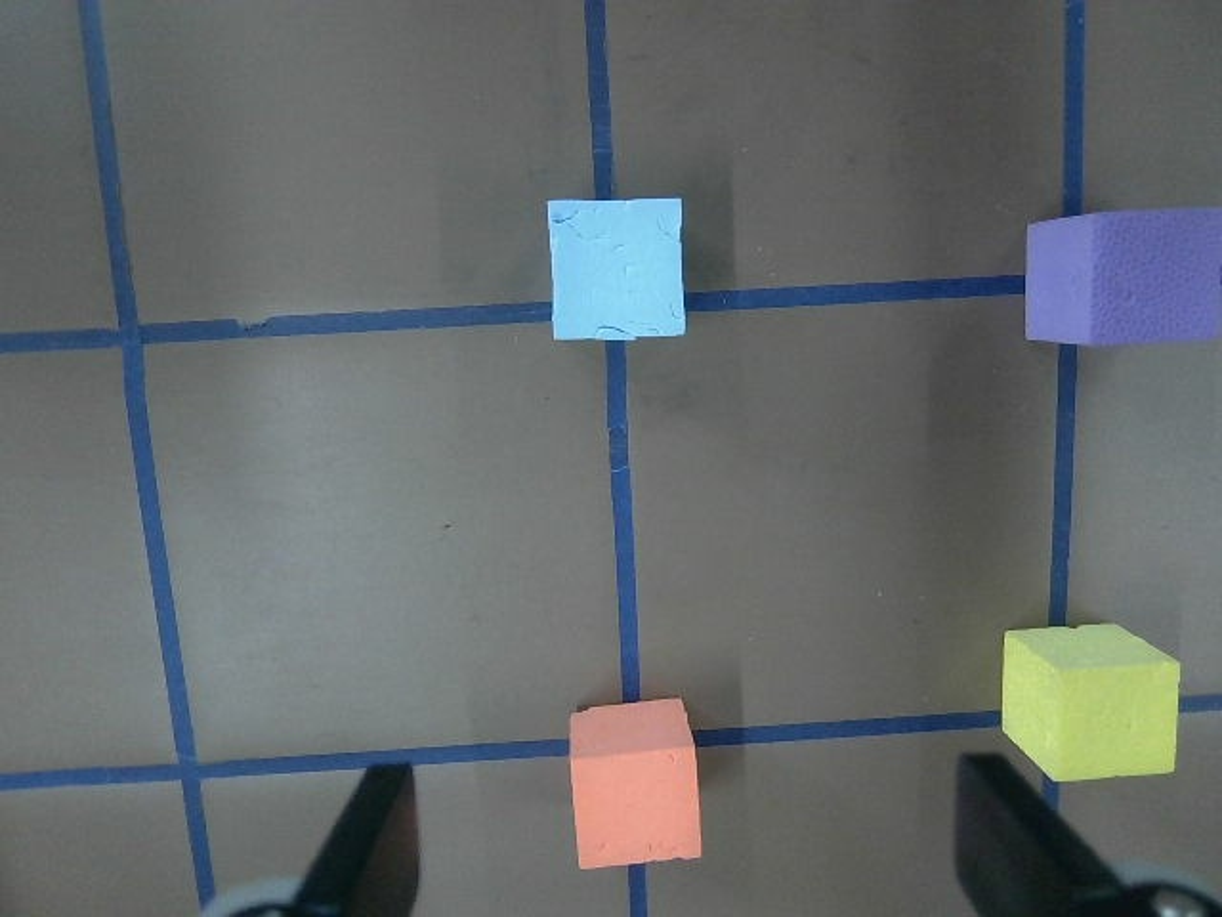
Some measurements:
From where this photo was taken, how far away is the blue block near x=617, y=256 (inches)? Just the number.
15.4
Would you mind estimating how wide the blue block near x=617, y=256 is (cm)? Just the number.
5.6
